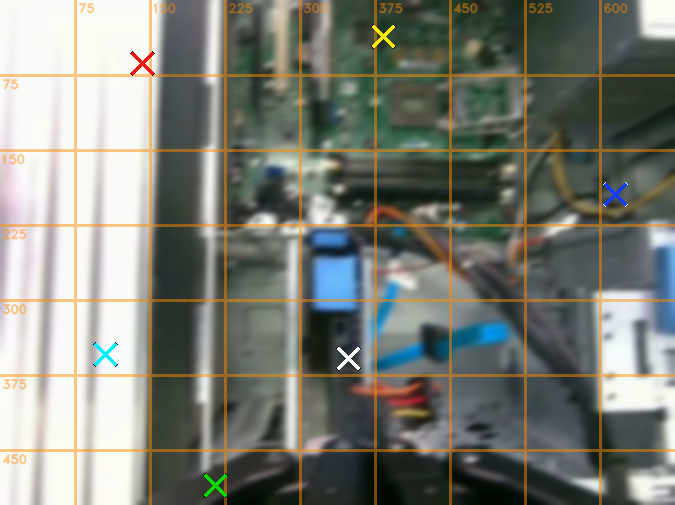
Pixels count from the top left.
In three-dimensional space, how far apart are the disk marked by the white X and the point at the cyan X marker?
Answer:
Best guess: 24.6 cm.
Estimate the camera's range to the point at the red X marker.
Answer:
It's 37.9 cm away.
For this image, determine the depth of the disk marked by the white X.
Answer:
Maybe 21.4 cm.
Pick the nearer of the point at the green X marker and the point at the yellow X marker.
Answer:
Going with the point at the green X marker.
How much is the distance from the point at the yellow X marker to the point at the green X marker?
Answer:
Somewhere around 37.3 cm.
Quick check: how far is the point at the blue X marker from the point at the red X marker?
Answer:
I'd say 45.1 cm.
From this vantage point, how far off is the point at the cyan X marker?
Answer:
It's 35.2 cm away.
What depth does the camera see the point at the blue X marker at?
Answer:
Looks like 38.3 cm.
